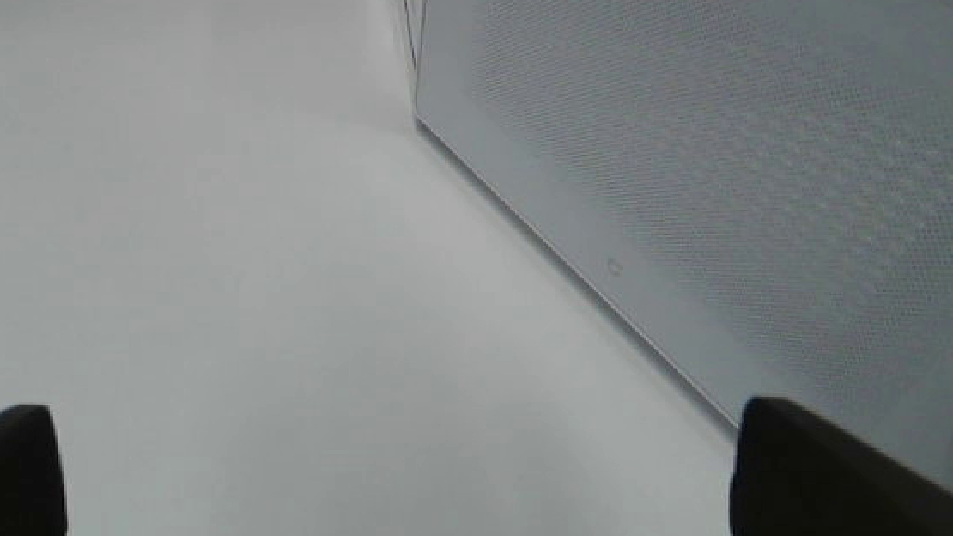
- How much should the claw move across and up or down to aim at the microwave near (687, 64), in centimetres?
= right: 11.8, up: 1.8
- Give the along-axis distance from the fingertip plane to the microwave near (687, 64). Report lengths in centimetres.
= 24.0
